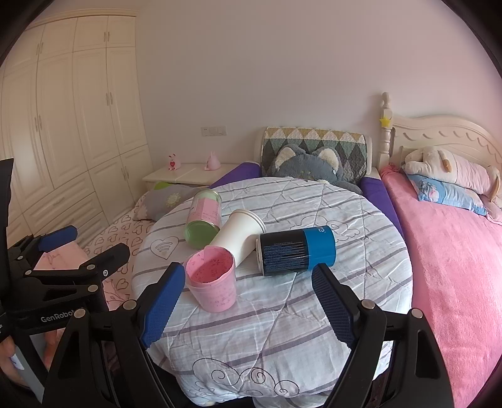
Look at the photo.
Query: Which direction should the black-and-blue can @ [298, 248] be nudged, right or left, to bring it sideways toward the pink-and-green can @ [204, 217] in the picture?
Result: left
Query: When shrinking the frame from the right edge only, which survives the crop longest, the black-and-blue can @ [298, 248] or the pink-and-green can @ [204, 217]?
Result: the pink-and-green can
